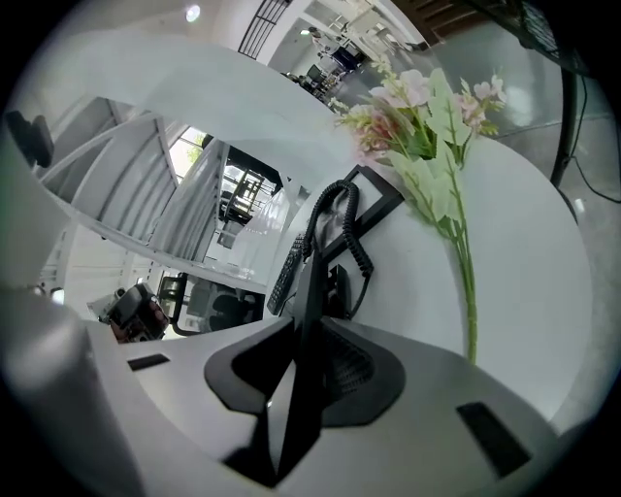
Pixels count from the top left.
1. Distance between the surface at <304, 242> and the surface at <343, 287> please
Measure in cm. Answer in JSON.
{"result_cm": 10.7}
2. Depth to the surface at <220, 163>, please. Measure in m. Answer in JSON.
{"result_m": 0.684}
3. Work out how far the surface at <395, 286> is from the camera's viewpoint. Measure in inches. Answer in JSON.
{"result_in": 4.9}
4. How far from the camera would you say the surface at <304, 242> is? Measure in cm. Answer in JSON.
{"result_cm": 24.2}
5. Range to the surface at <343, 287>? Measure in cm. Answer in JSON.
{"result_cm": 16.4}
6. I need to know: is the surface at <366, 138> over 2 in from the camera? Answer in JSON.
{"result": true}
